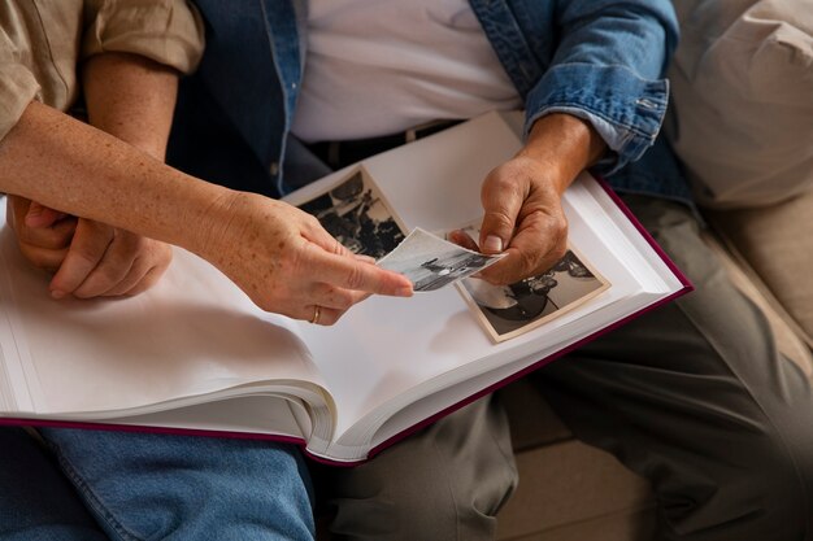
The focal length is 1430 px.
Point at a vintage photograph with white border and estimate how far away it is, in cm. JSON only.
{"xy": [531, 295], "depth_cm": 110.4}
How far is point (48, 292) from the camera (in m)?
1.08
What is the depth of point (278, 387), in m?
1.04
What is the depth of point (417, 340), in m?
1.09
